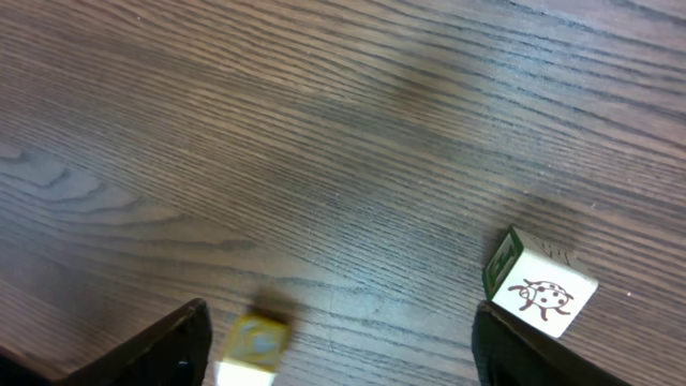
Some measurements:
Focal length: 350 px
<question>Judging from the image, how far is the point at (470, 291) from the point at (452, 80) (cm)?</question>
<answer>10.4 cm</answer>
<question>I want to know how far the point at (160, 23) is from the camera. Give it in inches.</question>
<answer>7.4 in</answer>
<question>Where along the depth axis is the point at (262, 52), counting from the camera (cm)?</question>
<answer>17.6 cm</answer>
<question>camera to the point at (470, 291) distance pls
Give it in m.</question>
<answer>0.177 m</answer>
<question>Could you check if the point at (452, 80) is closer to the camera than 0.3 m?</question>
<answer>Yes</answer>
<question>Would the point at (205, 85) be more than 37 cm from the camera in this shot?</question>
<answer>No</answer>
